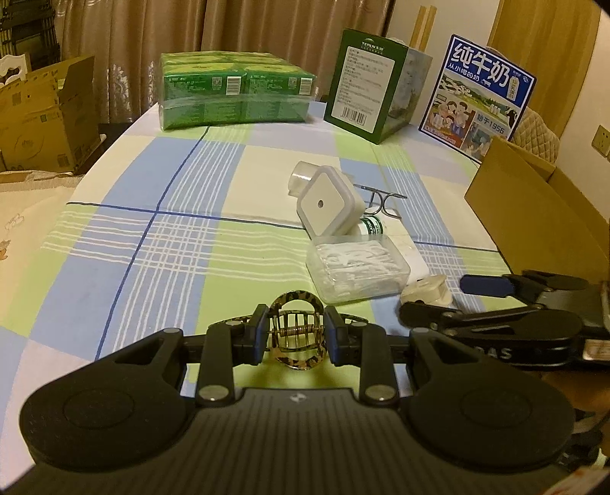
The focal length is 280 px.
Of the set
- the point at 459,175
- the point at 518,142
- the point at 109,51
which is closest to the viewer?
the point at 459,175

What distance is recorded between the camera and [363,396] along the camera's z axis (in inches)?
2.37

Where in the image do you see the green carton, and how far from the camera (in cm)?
(363,82), 44.7 cm

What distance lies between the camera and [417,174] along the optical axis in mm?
455

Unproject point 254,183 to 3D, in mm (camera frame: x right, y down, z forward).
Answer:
(-53, -73, 342)

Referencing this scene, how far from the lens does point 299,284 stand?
0.248 meters

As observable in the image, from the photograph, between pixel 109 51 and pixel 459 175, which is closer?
pixel 459 175

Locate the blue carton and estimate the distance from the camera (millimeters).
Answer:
(480, 99), 504 millimeters

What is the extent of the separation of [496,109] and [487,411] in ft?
2.311

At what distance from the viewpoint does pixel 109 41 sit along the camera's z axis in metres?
0.959

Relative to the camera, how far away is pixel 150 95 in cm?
123.8

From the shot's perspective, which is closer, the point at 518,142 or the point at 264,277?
the point at 264,277

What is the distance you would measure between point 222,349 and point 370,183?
0.359 meters

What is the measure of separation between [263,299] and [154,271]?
99 mm

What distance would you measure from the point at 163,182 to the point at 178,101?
0.157m

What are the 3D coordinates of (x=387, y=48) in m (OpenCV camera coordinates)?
(0.152, -0.331, 0.387)

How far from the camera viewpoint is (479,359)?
0.067m

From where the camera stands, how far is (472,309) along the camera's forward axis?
0.260 metres

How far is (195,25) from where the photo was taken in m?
1.005
